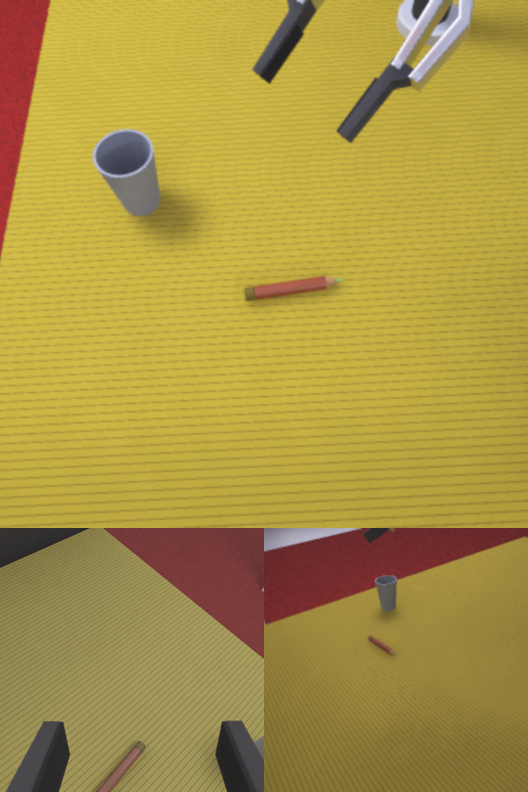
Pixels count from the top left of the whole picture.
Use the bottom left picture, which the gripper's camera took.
Tell me the distance between the camera and pixel (98,704). Report lengths in centimetres.

42.1 cm

Taking depth into account, what's the distance between pixel (28,623) and the marker at (122,767) in centimetres?

31.8 cm

Find the depth of pixel (56,578). Report lengths in centimetres.

54.8 cm

Which is closest to the camera between the marker at (122,767) and pixel (244,683)?

the marker at (122,767)

Which of pixel (237,537) and pixel (28,623) is at the front, depth-wise?

pixel (28,623)

Estimate depth: pixel (43,666). Report lengths in centimetres.

44.6 cm

More than 34 cm between the camera and pixel (104,639)?

yes

how far pixel (43,666) from pixel (56,578)
Report lengths in centimetres.

21.4 cm

